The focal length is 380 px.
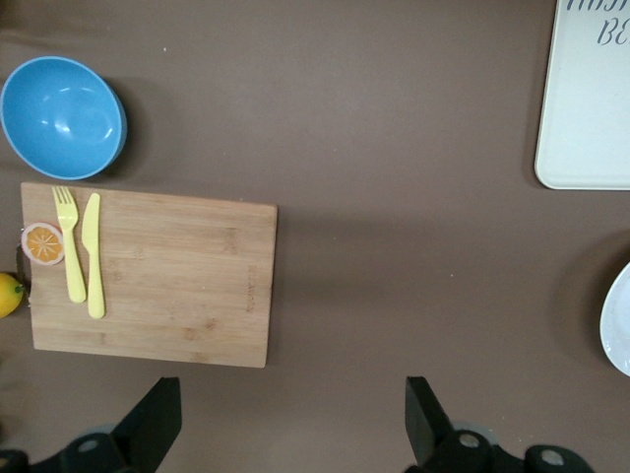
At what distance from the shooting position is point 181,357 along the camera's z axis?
1.783ft

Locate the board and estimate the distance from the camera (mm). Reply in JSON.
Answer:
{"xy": [167, 277], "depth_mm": 515}

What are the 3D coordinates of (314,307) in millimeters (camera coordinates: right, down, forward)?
(-5, 96, 545)

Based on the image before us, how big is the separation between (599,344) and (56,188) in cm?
79.5

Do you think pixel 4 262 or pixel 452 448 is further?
pixel 4 262

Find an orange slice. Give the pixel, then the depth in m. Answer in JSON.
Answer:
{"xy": [42, 243], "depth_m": 0.497}

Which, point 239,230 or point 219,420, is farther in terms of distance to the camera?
point 219,420

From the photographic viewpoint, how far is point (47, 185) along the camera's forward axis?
483mm

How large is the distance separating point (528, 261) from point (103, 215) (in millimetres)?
582

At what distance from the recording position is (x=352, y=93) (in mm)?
482

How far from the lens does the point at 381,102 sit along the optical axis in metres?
0.49

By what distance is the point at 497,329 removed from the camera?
1.837 feet

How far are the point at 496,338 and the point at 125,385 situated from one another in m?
0.56

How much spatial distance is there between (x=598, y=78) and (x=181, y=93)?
53.2cm

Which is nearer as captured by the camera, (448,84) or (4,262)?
(448,84)

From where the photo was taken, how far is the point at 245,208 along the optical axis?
0.50 meters

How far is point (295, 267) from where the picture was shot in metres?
0.53

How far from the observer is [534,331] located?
562 millimetres

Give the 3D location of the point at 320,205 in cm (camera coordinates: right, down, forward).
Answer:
(0.3, -4.7, 51.3)
